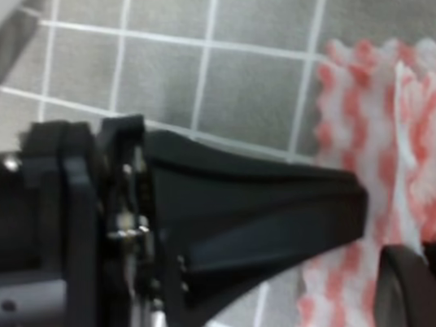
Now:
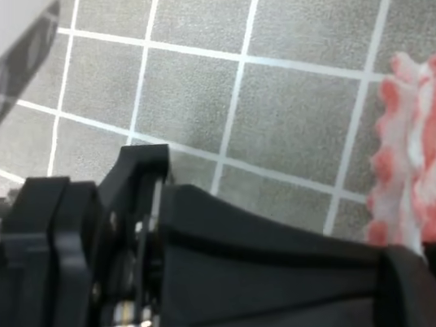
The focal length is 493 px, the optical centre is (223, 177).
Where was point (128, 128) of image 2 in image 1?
[108, 109]
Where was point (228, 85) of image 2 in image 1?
[196, 68]
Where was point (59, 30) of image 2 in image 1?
[40, 22]
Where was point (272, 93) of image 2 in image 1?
[234, 73]
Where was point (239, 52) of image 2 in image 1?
[204, 38]
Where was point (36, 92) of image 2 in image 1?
[21, 80]
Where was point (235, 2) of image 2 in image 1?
out of view
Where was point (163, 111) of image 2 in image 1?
[139, 92]
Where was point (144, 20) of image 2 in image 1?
[119, 12]
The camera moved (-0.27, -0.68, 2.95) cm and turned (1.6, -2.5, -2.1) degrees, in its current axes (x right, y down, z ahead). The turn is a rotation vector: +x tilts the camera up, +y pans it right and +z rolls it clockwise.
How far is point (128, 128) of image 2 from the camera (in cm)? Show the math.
Same point in image 1: (108, 109)
Lens distortion: small
Corrected for the turn = (108, 109) rotated by (-1.6, 2.5, 2.1) degrees = (133, 120)
Parallax in y = 120 - 128 = -8 px, too small to triangulate
Depth ~ 21.2 cm
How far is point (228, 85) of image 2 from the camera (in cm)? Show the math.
Same point in image 1: (196, 68)
Lens distortion: small
Corrected for the turn = (196, 68) rotated by (-1.6, 2.5, 2.1) degrees = (221, 82)
Parallax in x = 221 - 228 = -7 px, too small to triangulate
Depth ~ 18.5 cm
